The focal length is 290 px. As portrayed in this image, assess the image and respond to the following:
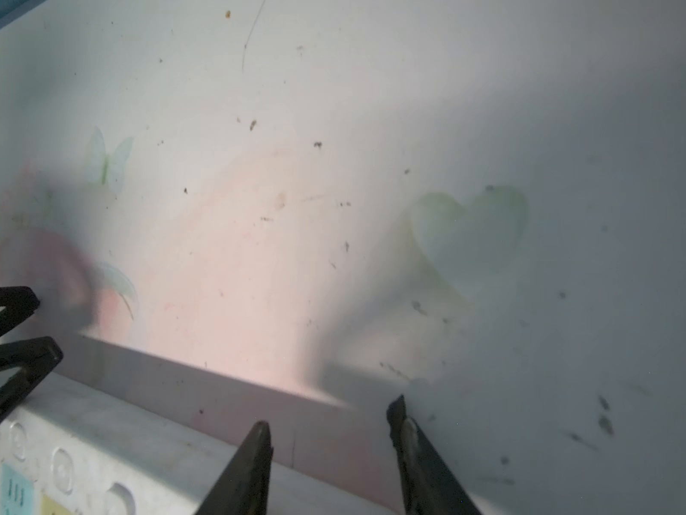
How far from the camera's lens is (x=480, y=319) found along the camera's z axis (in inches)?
3.61

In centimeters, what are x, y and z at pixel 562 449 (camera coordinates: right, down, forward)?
(6.1, 5.0, 8.2)

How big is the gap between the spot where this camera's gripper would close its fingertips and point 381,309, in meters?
0.04

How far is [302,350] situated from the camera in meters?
0.11

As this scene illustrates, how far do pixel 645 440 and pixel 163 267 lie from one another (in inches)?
7.41

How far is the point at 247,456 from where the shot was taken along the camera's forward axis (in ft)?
0.25

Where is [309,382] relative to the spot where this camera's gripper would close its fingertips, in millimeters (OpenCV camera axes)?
(-9, -8, 19)

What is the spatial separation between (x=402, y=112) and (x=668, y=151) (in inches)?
2.77

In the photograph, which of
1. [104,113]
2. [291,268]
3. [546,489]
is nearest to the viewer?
[546,489]

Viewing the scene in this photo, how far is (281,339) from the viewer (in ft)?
0.39

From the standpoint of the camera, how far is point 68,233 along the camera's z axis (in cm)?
18.0

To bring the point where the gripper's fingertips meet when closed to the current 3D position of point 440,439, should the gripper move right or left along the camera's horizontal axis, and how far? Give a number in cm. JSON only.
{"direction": "right", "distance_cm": 3.6}

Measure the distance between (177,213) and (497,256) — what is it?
14.4 centimetres

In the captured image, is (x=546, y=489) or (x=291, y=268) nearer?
(x=546, y=489)

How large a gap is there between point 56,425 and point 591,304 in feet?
0.67

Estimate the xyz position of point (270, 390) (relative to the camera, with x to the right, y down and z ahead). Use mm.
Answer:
(-30, 52, 118)

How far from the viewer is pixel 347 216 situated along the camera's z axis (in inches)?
4.32

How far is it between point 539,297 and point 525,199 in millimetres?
27

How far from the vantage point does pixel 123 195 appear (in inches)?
6.39

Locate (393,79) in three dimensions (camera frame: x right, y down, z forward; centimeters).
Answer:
(1.8, -5.9, 10.6)

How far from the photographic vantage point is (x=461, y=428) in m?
0.09

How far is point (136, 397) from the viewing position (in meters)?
0.15

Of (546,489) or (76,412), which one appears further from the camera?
(76,412)

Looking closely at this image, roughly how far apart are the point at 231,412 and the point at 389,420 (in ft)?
0.23

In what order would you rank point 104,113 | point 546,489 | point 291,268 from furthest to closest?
1. point 104,113
2. point 291,268
3. point 546,489

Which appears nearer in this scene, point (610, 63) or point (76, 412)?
point (610, 63)

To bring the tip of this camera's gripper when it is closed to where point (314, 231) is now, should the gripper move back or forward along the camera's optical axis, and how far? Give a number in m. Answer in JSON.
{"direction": "forward", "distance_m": 0.021}
